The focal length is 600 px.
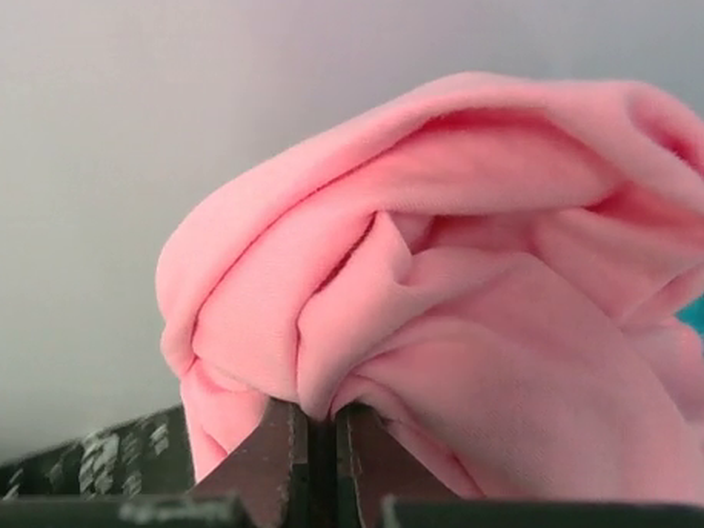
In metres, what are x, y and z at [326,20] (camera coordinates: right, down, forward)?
(-0.013, -0.118, 0.302)

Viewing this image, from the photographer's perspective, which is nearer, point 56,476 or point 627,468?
point 627,468

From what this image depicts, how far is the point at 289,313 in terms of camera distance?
0.110m

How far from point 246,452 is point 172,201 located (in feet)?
1.029

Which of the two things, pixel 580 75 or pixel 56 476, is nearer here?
pixel 580 75

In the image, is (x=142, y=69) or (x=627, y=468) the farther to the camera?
(x=142, y=69)

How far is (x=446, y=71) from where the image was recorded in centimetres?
34.4

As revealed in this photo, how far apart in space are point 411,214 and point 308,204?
0.065 feet

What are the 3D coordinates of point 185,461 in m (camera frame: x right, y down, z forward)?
(-0.172, 0.204, 0.602)

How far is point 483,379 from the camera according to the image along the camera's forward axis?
0.365 feet

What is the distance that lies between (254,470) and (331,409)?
0.085 feet

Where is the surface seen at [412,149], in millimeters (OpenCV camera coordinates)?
(11, -21, 116)

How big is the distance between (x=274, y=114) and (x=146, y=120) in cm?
6.9

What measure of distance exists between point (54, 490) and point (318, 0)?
60.0 cm

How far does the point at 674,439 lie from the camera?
4.82 inches

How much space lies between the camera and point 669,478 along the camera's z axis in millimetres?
121

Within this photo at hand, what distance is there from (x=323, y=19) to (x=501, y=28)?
0.097 meters

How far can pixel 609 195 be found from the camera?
0.413ft

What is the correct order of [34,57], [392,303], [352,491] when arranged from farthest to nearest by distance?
[34,57]
[392,303]
[352,491]

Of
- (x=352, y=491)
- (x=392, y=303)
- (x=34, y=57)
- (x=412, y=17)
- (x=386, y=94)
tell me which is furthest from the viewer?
(x=386, y=94)

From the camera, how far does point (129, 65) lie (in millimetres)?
298

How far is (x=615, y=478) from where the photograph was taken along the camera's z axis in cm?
11.6

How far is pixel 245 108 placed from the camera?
1.101 feet
